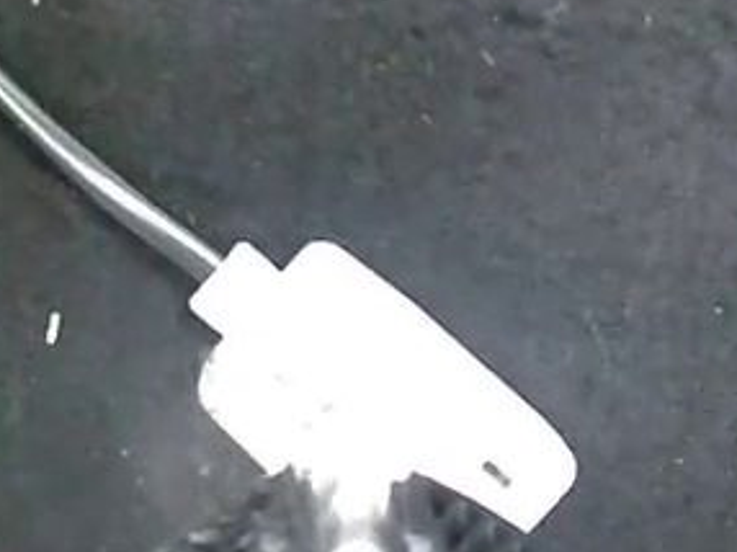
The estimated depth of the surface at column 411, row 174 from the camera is 0.166 m.
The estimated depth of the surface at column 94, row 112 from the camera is 0.161 m.
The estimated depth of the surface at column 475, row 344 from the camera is 0.174 m.
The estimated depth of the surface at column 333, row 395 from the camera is 0.164 m.
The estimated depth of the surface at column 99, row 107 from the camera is 0.160 m.
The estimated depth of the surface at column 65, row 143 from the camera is 0.162 m.
